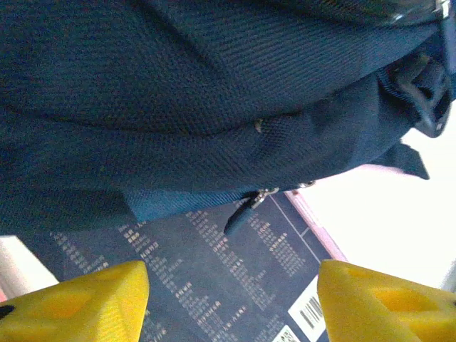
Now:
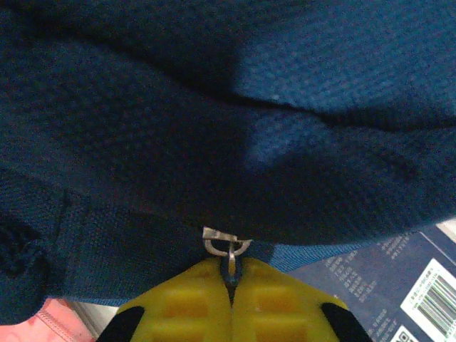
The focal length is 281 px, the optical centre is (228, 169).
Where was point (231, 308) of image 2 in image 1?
on the gripper
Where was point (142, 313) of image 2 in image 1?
on the gripper
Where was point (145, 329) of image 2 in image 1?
on the gripper
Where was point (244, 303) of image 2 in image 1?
on the gripper
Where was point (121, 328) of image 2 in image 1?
on the gripper
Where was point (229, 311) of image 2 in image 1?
on the gripper
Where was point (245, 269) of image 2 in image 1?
on the gripper
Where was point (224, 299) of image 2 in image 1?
on the gripper
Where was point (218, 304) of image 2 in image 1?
on the gripper
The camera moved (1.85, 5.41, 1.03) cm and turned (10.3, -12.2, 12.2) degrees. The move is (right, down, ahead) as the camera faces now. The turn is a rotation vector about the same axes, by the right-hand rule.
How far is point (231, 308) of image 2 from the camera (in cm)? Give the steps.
Same point in image 1: it moves with the camera, so can't triangulate
Depth by eye ≈ 6.5 cm
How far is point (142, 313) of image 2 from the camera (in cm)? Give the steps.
Same point in image 1: it moves with the camera, so can't triangulate
Depth by eye ≈ 6.1 cm
